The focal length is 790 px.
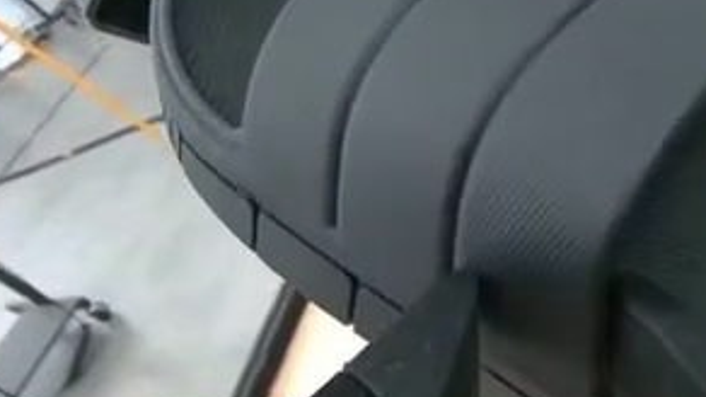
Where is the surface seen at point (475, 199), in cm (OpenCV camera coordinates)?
(1.6, 0.0, 10.3)

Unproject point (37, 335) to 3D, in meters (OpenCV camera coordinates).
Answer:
(-1.118, 0.490, 3.034)

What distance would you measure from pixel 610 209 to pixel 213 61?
8.7 centimetres

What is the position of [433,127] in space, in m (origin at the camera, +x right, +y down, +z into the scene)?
(0.011, -0.010, 0.107)

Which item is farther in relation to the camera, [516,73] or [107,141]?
[107,141]

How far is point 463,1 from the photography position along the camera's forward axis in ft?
0.377

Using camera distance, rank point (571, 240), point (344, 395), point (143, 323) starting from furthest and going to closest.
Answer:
point (143, 323), point (571, 240), point (344, 395)

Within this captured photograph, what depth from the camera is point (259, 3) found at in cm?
15.9

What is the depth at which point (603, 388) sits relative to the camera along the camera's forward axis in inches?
3.95

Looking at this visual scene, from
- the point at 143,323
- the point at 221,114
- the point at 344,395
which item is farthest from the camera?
the point at 143,323

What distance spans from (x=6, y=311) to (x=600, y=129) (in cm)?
357.3

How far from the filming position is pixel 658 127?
0.313ft

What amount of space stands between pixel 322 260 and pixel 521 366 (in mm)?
40

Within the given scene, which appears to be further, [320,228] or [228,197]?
[228,197]

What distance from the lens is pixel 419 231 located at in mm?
111

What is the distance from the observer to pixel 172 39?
15.6 centimetres

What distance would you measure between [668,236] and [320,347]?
0.532 metres

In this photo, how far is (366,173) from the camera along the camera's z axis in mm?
115

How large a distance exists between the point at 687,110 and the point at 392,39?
0.143 feet

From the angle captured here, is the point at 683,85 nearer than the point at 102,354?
Yes

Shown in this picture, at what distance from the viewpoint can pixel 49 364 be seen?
9.653 feet

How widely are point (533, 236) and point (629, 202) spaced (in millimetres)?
13

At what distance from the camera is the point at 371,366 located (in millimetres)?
77
